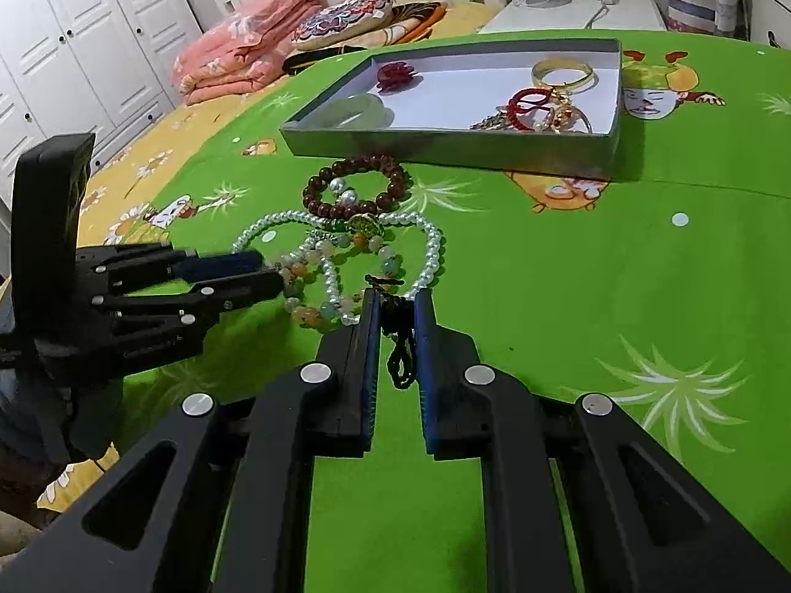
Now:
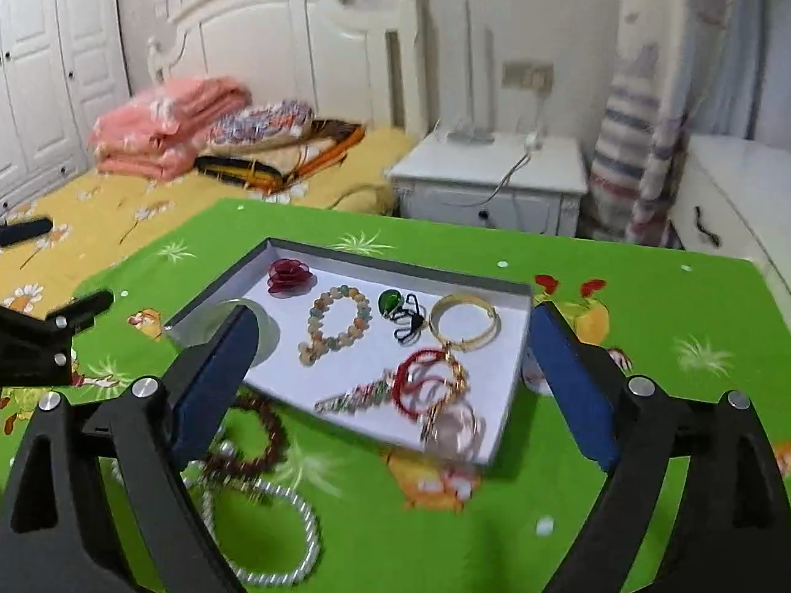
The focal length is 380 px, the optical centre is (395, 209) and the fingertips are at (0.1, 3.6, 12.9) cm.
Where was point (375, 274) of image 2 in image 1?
[475, 60]
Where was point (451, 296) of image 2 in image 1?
[547, 61]
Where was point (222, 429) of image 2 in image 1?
[343, 184]
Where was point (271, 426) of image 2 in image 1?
[391, 169]
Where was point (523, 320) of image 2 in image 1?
[617, 73]
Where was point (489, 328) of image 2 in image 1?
[586, 76]
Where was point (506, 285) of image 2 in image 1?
[595, 43]
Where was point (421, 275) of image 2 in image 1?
[517, 49]
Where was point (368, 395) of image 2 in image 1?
[485, 124]
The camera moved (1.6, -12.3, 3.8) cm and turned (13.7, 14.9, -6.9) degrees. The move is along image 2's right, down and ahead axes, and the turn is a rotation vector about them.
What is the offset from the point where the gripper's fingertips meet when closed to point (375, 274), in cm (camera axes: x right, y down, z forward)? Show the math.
Match in image 1: (475, 60)
Lens distortion: too large to triangulate
Depth by eye: about 36.9 cm
Right of the camera = (x - centre x) * depth / focal length = (375 - 395) * 36.9 / 380 = -1.9 cm
Down from the camera = (y - centre y) * depth / focal length = (274 - 209) * 36.9 / 380 = 6.3 cm
From the fingertips = (right, down, depth) - fingertips = (-1.9, 6.3, 36.9) - (0.1, 3.6, 12.9) = (-2.0, 2.7, 24.0) cm
Would the fingertips close on that exact spot? no
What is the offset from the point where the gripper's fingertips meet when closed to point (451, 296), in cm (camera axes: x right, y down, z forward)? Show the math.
Match in image 1: (547, 61)
Lens distortion: too large to triangulate
Depth by eye: about 33.2 cm
Right of the camera: about 5.0 cm
Down from the camera: about 7.8 cm
From the fingertips = (right, down, depth) - fingertips = (5.0, 7.8, 33.2) - (0.1, 3.6, 12.9) = (4.9, 4.2, 20.3) cm
Would the fingertips close on that exact spot? no
